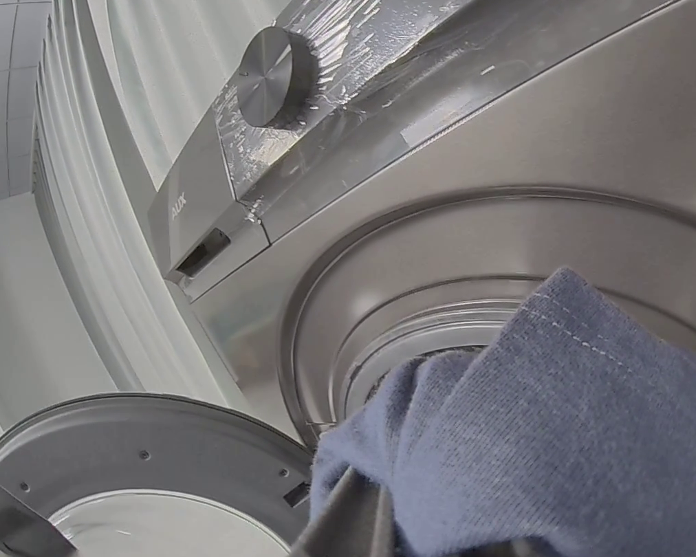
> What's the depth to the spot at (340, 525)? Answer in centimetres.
6.2 centimetres
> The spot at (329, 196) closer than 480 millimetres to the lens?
yes
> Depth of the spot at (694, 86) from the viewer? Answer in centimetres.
8.2 centimetres
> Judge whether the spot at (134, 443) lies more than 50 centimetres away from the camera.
no
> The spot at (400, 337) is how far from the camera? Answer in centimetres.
23.5 centimetres
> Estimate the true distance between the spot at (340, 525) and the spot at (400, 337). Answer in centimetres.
17.7 centimetres
